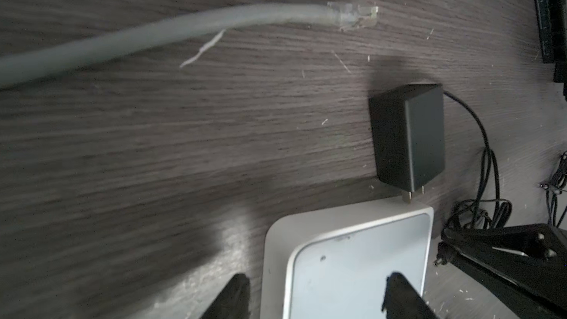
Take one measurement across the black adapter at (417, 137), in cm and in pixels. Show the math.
Real size ≈ 4.0 cm
Edges: (373, 139), (443, 137)
Apparent size = √((443 - 373)² + (139 - 137)²) = 70 px
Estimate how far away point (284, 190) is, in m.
0.122
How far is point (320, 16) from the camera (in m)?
0.106
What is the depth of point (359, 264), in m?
0.126
